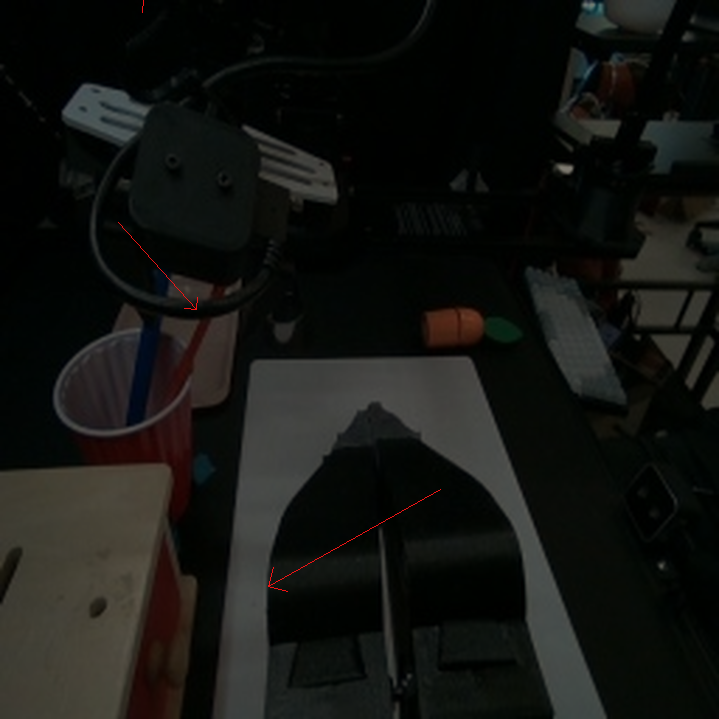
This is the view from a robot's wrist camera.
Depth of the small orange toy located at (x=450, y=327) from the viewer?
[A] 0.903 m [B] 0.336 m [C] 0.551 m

[C]

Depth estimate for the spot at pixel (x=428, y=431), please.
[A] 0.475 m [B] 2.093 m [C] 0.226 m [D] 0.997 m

[A]

